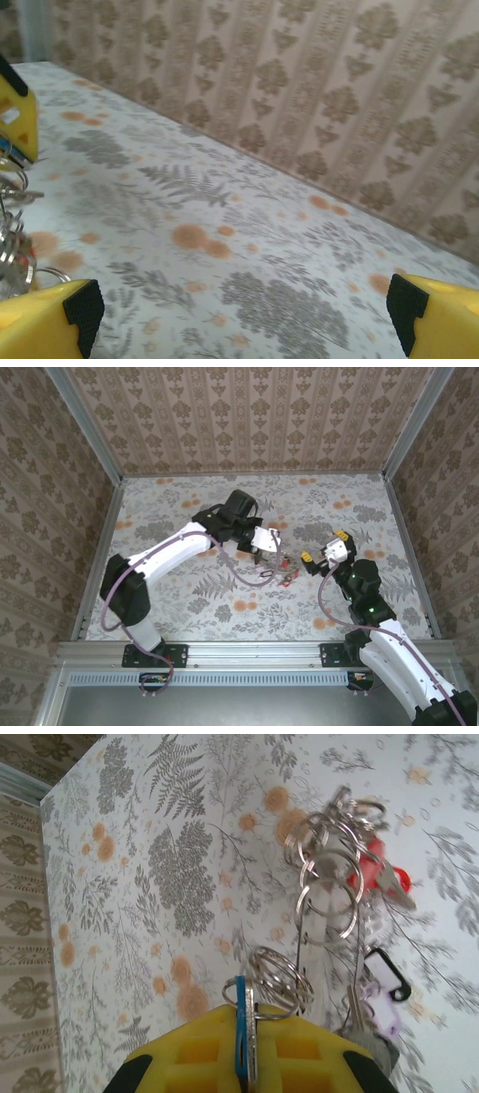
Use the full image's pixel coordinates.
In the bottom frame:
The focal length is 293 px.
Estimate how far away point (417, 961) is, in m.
0.226
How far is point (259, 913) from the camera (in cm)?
30.1
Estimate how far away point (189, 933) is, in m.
0.344
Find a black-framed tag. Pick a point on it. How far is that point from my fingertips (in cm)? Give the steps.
Where the fingertips would meet: pixel (248, 1021), depth ≈ 9.4 cm
Black-framed tag: pixel (386, 974), depth ≈ 23.1 cm
Ahead = object depth − fingertip depth = 23.1 − 9.4 = 13.7 cm
Right of the fingertips ≈ 11.4 cm
Down from the fingertips ≈ 1.3 cm
Distance = √(ahead² + right² + down²) = √(13.7² + 11.4² + 1.3²) = 17.9 cm
